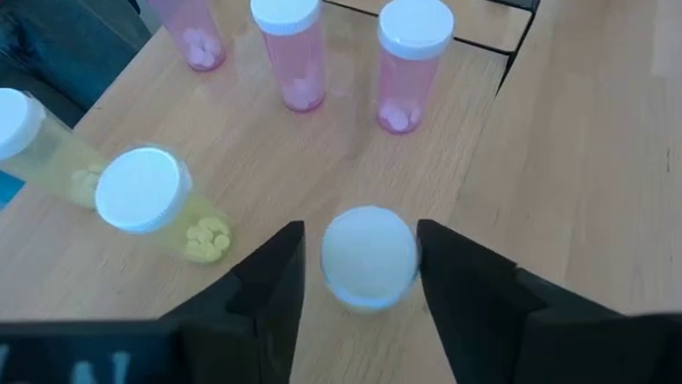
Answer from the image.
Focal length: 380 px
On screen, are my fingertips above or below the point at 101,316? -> above
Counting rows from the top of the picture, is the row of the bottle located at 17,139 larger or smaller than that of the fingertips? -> smaller
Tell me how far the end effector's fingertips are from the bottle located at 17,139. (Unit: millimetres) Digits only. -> 133
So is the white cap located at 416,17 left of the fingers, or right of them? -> right
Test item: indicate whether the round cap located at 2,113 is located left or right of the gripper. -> left
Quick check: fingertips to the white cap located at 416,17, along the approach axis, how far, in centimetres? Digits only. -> 5.2
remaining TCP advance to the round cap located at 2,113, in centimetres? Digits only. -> 3.9
